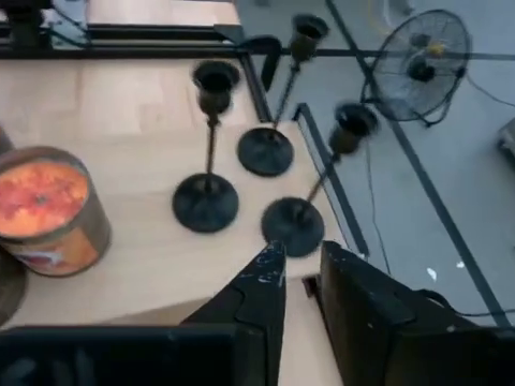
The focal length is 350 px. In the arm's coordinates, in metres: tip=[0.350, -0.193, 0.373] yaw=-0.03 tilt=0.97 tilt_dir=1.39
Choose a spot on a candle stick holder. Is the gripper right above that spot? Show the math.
Candle stick holder: at (206, 197)
Spot straight below the gripper: (221, 363)
Gap right in the image ~ -0.029 m
Gap up in the image ~ 0.146 m
Image right, in the arm's axes = (cos(yaw), sin(yaw)) = (cos(-0.03), sin(-0.03)) = (1.000, -0.030)
Image up, in the arm's axes = (-sin(yaw), cos(yaw)) = (0.030, 1.000)
Move = gap right * image right + gap up * image up = -0.029 * (1.000, -0.030) + 0.146 * (0.030, 1.000) = (-0.025, 0.147) m
Target = tip + move = (0.350, -0.193) + (-0.025, 0.147) = (0.325, -0.046) m
Length of the move = sqrt((-0.025)**2 + 0.147**2) = 0.149 m
Lined up (within 0.02 m)? 0.149 >= 0.02, so no
